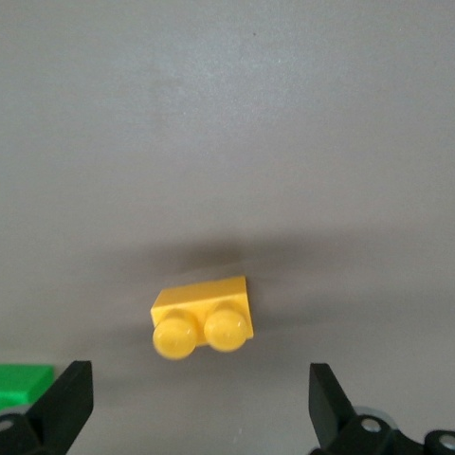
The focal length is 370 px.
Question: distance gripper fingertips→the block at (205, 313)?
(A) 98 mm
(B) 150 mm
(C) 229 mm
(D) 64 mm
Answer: D

